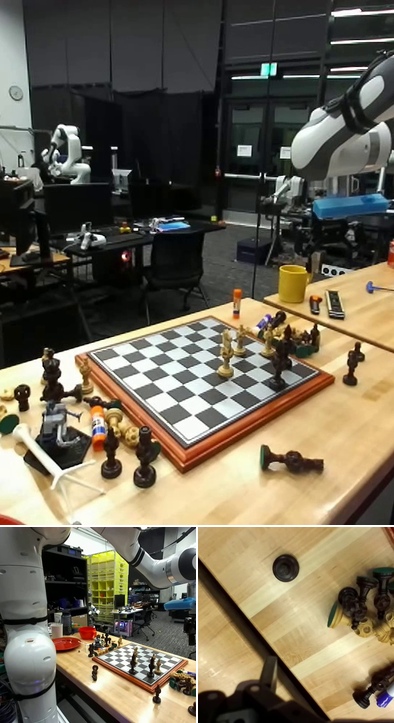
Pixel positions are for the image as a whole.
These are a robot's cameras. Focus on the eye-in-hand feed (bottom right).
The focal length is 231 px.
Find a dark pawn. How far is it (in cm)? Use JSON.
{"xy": [286, 568], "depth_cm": 31.2}
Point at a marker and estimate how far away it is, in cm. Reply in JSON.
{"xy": [393, 689], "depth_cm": 35.4}
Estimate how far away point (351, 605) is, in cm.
29.3
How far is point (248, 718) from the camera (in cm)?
11.2
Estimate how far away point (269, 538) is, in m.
0.31
